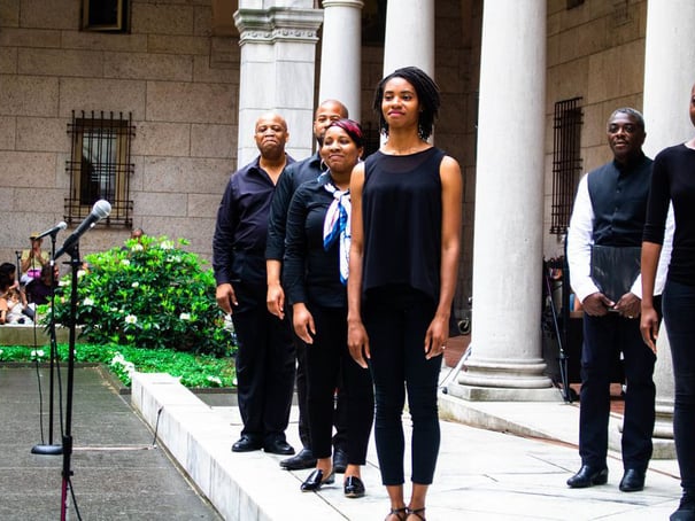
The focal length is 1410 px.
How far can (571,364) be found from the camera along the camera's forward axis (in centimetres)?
1137

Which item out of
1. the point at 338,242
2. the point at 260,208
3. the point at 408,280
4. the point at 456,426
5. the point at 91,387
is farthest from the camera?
the point at 91,387

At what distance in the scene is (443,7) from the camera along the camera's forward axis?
24.6 m

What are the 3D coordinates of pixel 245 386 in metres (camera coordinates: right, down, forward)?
(-0.56, 0.69, 7.70)

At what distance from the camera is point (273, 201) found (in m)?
6.89

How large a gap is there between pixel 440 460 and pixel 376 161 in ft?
8.79

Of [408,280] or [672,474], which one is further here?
[672,474]

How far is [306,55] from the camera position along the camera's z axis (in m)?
18.1

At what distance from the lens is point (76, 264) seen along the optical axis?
20.3 ft

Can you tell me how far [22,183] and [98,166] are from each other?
1318 mm

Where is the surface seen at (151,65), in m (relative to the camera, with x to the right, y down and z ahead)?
(-3.44, -3.41, 24.80)

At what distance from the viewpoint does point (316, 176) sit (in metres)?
6.68

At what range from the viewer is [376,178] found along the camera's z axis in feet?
17.6

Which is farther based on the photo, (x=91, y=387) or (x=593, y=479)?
(x=91, y=387)

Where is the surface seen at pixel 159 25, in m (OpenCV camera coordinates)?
(-3.30, -4.11, 24.75)

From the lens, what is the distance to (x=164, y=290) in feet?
55.9

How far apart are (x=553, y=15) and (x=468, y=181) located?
4892 millimetres

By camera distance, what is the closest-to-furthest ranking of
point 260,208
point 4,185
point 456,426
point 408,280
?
point 408,280 → point 260,208 → point 456,426 → point 4,185

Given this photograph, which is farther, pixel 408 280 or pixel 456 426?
pixel 456 426

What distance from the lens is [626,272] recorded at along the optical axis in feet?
21.5

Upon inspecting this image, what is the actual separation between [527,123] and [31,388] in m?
5.74

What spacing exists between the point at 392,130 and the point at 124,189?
775 inches

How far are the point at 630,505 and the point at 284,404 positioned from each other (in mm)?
2168
